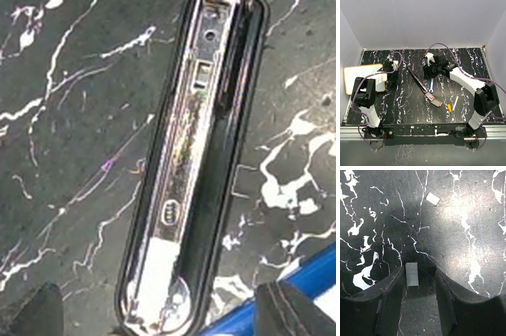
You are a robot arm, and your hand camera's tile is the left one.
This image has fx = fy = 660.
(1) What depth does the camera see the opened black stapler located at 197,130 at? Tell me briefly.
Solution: The opened black stapler located at 197,130 sits 26.5 cm from the camera.
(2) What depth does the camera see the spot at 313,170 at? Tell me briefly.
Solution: The spot at 313,170 sits 28.0 cm from the camera.
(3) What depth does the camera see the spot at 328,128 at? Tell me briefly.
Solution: The spot at 328,128 sits 27.9 cm from the camera.
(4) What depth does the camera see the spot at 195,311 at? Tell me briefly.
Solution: The spot at 195,311 sits 28.7 cm from the camera.
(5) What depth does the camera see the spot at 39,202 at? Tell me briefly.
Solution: The spot at 39,202 sits 31.0 cm from the camera.
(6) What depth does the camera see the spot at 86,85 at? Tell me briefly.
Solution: The spot at 86,85 sits 30.4 cm from the camera.
